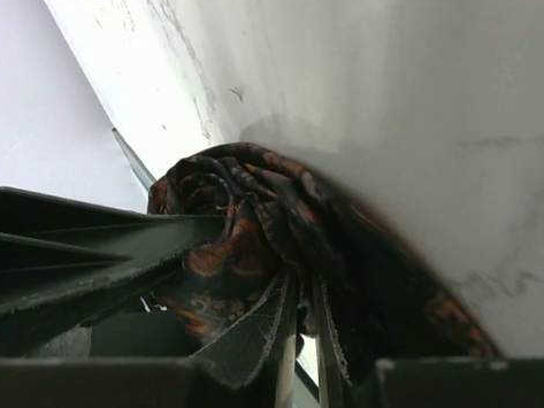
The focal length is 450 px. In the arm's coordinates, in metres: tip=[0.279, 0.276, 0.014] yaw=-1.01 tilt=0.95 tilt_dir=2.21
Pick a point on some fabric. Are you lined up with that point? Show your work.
Fabric: at (289, 218)
Spot straight below the gripper: (324, 265)
Offset right in the image ≈ -0.001 m
Offset up in the image ≈ 0.034 m
Image right, in the arm's axes = (cos(yaw), sin(yaw)) = (cos(-1.01), sin(-1.01)) = (0.532, -0.847)
Image up, in the arm's axes = (-sin(yaw), cos(yaw)) = (0.847, 0.532)
Move = offset right × image right + offset up × image up = -0.001 × (0.532, -0.847) + 0.034 × (0.847, 0.532) = (0.028, 0.019) m
New position = tip + move = (0.279, 0.276) + (0.028, 0.019) = (0.307, 0.295) m
Distance to move = √(0.028² + 0.019²) = 0.034 m
Lined up (within 0.02 m)? 0.034 ≥ 0.02, so no
